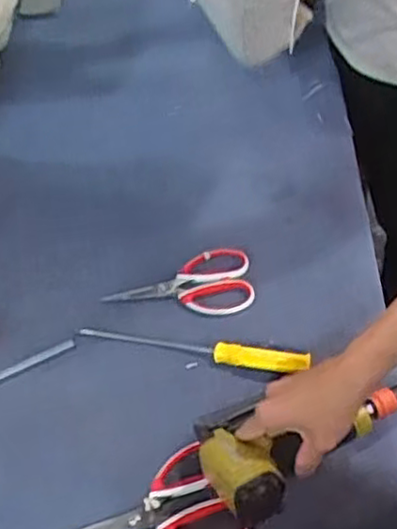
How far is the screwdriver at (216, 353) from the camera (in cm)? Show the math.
Opposite edges: (76, 332), (310, 366)
Actual span across the view ≈ 28.4 cm
Span in the image = sqrt((310 - 76)^2 + (366 - 332)^2) = 236 px
Focal length ≈ 670 px
Distance from the camera = focal length * actual span / span in the image = 670 * 28.4 / 236 = 80.6 cm
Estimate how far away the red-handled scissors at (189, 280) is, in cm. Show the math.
Opposite edges: (103, 302), (247, 280)
Actual span across the view ≈ 19.2 cm
Span in the image = sqrt((247 - 103)^2 + (302 - 280)^2) = 146 px
Distance from the camera = focal length * actual span / span in the image = 670 * 19.2 / 146 = 88.1 cm
